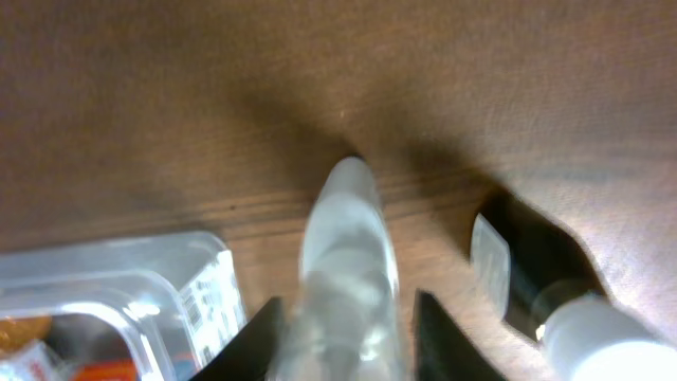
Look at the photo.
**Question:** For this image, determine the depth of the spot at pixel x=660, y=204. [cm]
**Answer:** Roughly 18.6 cm.

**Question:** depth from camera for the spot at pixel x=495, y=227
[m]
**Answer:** Roughly 0.165 m.

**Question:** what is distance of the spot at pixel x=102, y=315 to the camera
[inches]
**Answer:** Roughly 5.0 in.

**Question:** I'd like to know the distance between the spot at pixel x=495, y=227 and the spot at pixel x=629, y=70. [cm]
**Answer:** Roughly 10.7 cm.

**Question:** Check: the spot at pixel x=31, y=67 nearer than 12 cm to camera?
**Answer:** No.

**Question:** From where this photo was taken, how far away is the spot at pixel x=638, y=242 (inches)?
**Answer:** Roughly 7.6 in.

